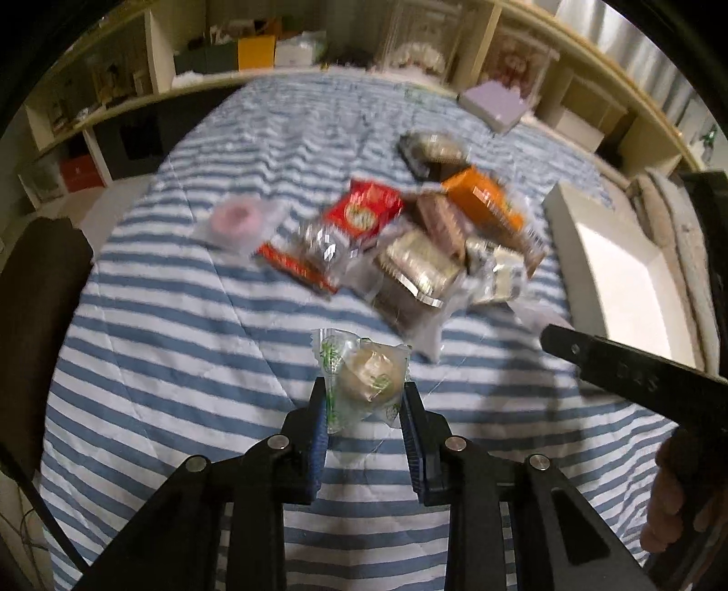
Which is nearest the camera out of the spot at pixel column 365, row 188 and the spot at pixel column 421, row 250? The spot at pixel column 421, row 250.
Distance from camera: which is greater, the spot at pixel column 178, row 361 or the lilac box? The lilac box.
